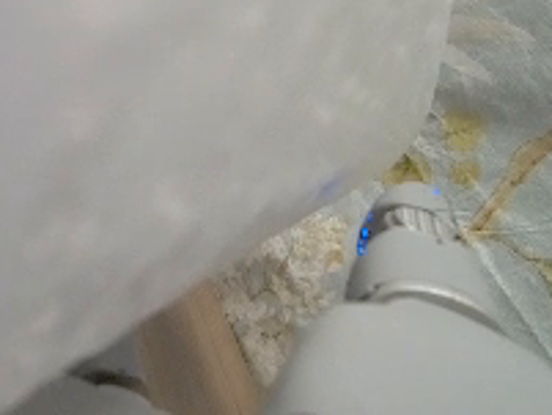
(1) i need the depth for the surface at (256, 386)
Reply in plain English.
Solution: The distance from the camera to the surface at (256, 386) is 47.7 cm.
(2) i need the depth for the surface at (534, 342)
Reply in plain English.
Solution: The distance from the camera to the surface at (534, 342) is 44.2 cm.
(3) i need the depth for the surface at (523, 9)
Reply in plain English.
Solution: The distance from the camera to the surface at (523, 9) is 48.0 cm.
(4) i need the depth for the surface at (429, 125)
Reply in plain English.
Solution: The distance from the camera to the surface at (429, 125) is 49.2 cm.
